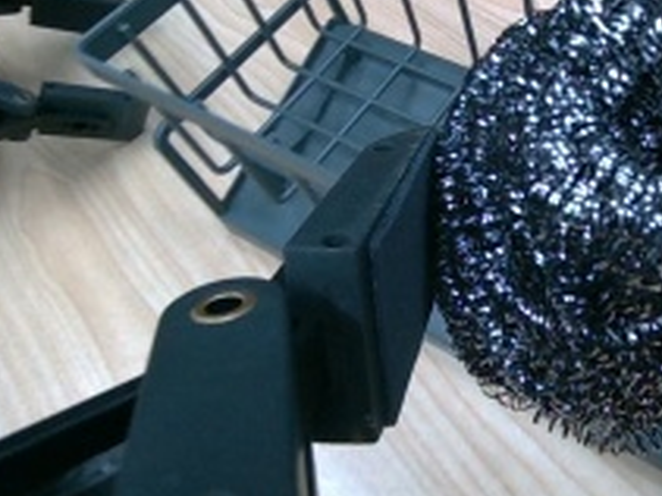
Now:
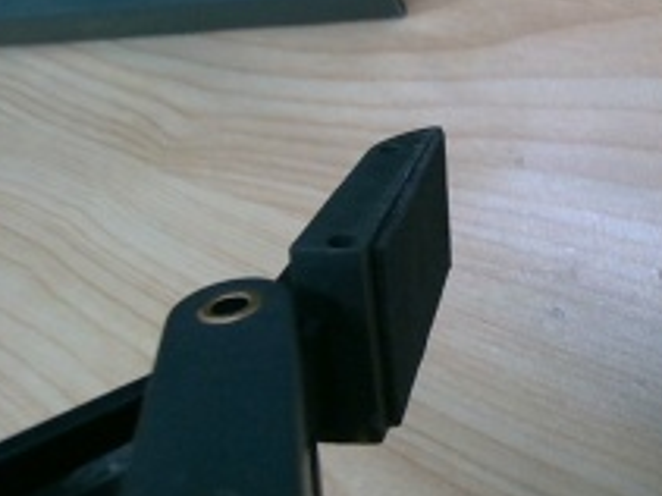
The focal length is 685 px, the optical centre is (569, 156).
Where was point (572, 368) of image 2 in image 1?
out of view
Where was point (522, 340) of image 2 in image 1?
out of view
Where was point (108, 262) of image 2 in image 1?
out of view
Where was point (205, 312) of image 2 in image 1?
on the gripper
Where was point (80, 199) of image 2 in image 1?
out of view
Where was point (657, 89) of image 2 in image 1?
out of view
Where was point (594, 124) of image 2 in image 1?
out of view
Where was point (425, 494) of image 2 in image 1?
out of view
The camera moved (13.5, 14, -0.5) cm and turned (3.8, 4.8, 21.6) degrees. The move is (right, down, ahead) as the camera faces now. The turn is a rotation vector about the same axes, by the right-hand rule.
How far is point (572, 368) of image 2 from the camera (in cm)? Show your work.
In image 1: out of view, so can't triangulate
Estimated depth ≈ 13.3 cm
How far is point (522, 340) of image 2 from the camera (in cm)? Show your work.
In image 1: out of view, so can't triangulate
Estimated depth ≈ 13.9 cm
